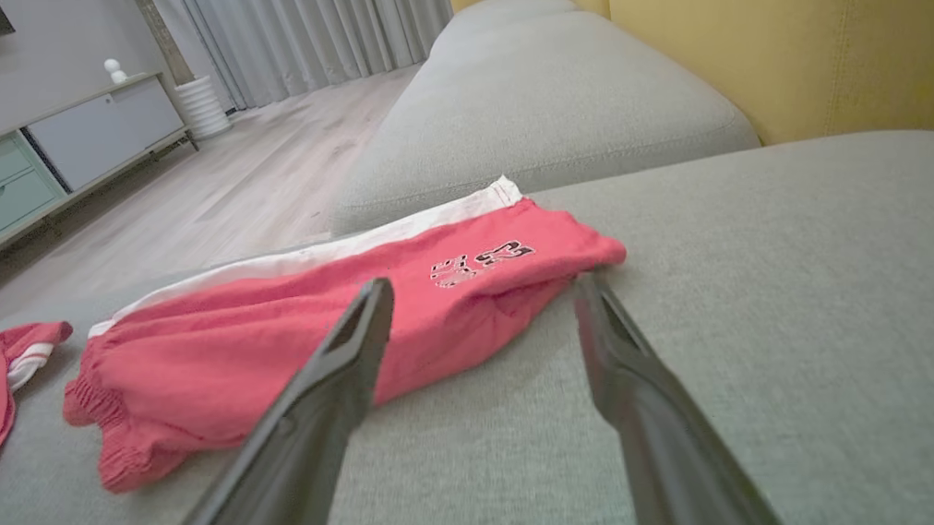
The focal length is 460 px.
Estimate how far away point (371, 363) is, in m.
0.091
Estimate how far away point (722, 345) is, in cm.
21.6
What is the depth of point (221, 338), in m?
0.227
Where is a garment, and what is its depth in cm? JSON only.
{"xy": [195, 354], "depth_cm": 22.4}
